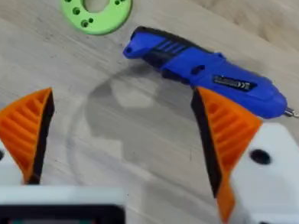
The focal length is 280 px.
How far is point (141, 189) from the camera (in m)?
0.38
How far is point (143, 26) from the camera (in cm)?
36.8
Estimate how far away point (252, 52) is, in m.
0.36
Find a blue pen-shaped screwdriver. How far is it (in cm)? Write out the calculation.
Position in the image: (204, 81)
Edge pixels: (130, 40), (286, 103)
Apparent size = sqrt((286 - 130)**2 + (103 - 40)**2) = 168 px
Real size ~ 19.7 cm
Distance from the camera = focal length * real size / apparent size = 280 * 19.7 / 168 = 32.8 cm
